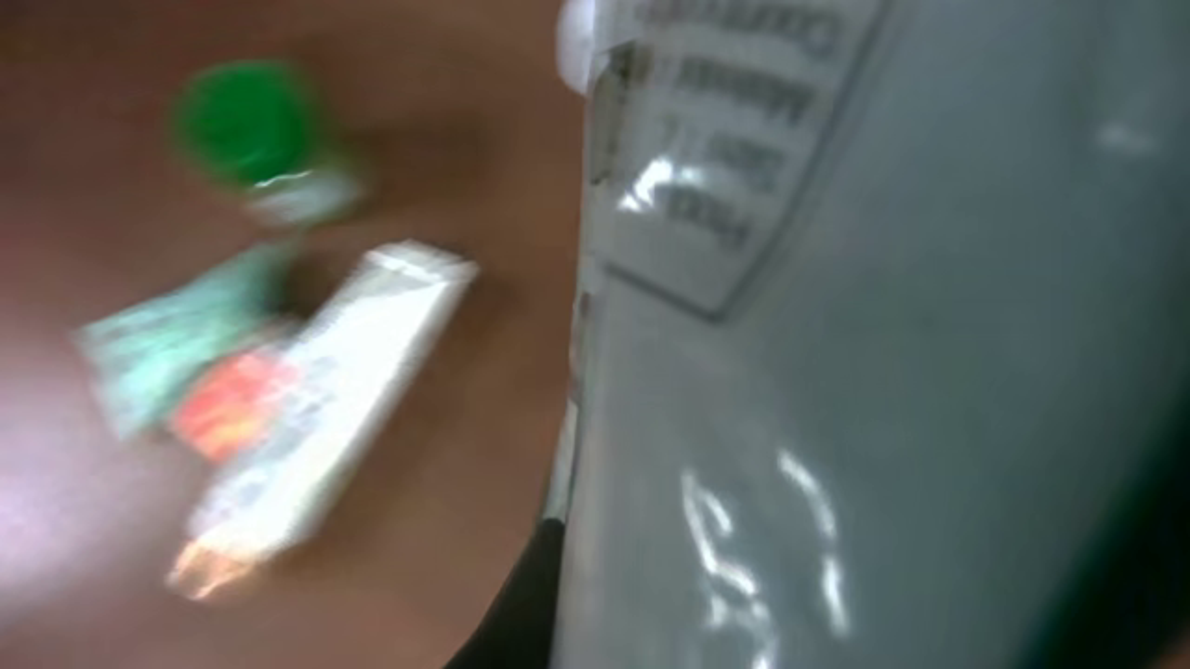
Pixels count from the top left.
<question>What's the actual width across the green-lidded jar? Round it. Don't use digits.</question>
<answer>Seven centimetres</answer>
